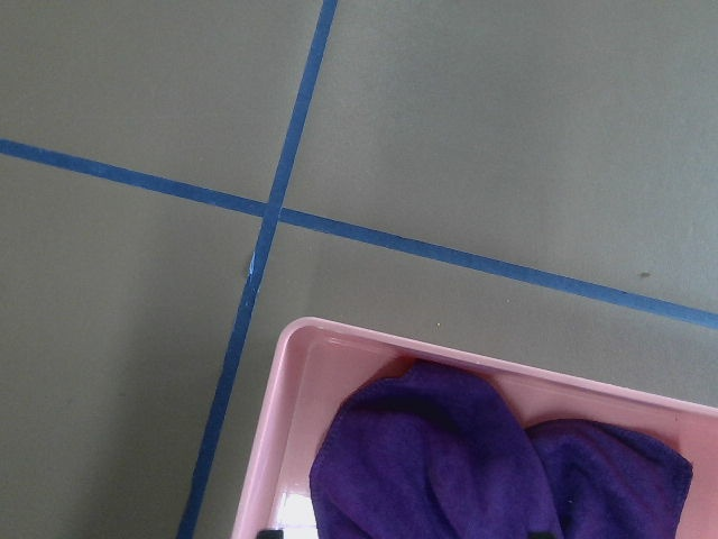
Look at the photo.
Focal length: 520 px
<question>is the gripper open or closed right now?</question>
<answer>looks open</answer>
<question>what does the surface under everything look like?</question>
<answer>it's a plain grey surface with blue lines crossing it.</answer>
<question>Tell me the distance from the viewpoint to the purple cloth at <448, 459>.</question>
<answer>About 12.6 inches.</answer>
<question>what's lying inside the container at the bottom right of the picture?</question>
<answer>a crumpled purple cloth</answer>
